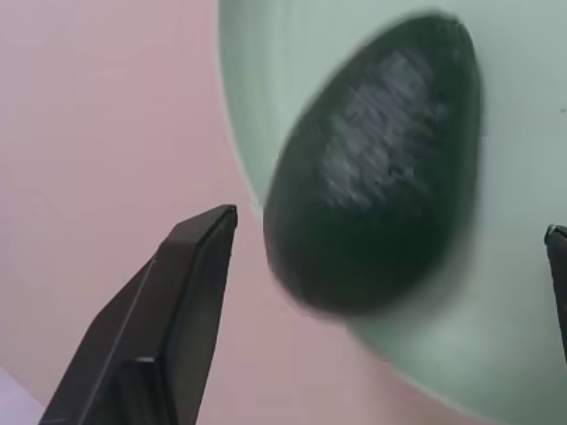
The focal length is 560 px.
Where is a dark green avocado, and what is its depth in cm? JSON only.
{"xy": [376, 176], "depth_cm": 13.5}
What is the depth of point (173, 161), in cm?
28.5
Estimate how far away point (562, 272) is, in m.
0.117
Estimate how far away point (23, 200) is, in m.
0.461
